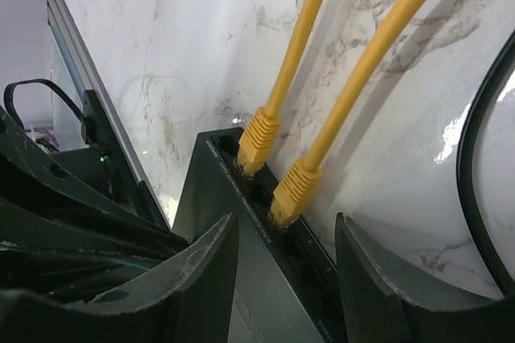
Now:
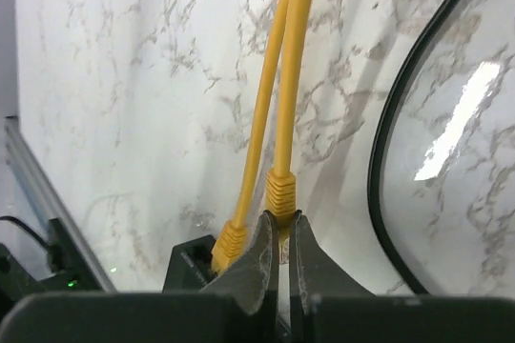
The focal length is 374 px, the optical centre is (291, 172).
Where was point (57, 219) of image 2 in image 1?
[93, 91]
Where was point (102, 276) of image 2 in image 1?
[133, 157]
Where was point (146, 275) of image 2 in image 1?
[174, 165]
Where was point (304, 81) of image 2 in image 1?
out of view
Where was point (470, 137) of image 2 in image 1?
out of view
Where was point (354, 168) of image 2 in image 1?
[445, 89]
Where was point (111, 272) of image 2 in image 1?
[141, 154]
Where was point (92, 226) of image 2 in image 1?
[125, 104]
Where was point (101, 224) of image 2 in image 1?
[134, 104]
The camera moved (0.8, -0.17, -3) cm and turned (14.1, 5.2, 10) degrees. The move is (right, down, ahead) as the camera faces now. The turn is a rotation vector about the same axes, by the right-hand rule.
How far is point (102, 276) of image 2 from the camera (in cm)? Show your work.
In image 1: (133, 157)
Lens distortion: small
Corrected for the turn = (133, 157) rotated by (-14.1, -5.2, -10) degrees = (94, 285)
Parallax in y = 285 − 276 = 9 px, too small to triangulate
Depth ≈ 35.8 cm
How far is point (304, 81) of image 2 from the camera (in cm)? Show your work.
In image 1: out of view, so can't triangulate
Depth ≈ 15.6 cm
